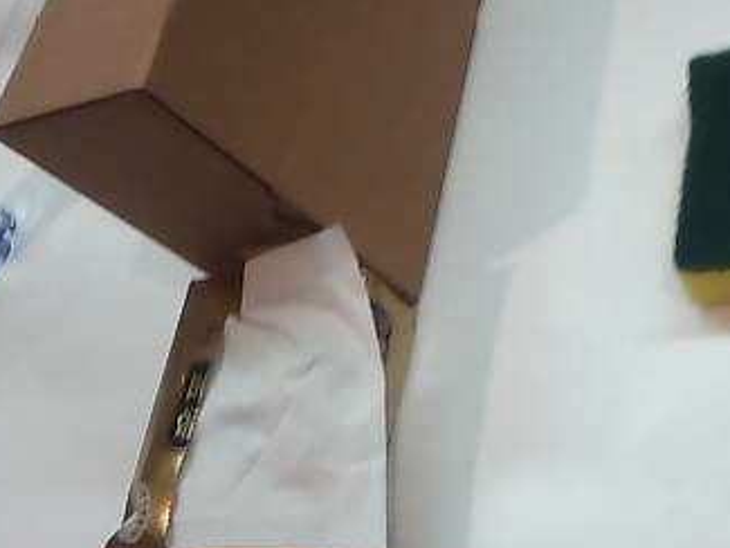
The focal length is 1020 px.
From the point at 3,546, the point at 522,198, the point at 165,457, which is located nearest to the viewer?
the point at 165,457

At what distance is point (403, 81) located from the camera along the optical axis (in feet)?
1.578

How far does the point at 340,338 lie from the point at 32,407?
0.880ft

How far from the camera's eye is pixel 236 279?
1.523 feet

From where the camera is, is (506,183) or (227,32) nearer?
(227,32)

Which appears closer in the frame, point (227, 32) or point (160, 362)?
point (227, 32)

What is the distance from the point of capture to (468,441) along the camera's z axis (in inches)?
16.68

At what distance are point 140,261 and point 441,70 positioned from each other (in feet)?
0.726

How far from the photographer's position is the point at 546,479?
15.57 inches

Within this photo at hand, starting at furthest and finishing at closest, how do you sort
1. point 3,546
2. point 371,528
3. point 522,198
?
point 3,546 > point 522,198 > point 371,528

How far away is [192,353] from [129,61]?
0.447ft

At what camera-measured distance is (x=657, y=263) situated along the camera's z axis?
1.359ft

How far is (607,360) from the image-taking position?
0.405m

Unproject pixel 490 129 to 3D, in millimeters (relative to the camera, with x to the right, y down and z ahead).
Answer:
(63, -72, 506)

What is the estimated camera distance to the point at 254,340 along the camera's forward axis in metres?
0.430

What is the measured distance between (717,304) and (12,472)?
39.9 cm

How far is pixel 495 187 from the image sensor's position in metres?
0.484

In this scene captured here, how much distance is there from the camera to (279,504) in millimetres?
396

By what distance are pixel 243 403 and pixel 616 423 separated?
0.149 meters

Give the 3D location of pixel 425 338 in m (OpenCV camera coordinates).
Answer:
(0.028, 0.029, 0.463)

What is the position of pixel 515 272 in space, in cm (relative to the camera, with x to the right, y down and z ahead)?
(6.7, -0.1, 45.3)

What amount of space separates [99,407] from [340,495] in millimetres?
224
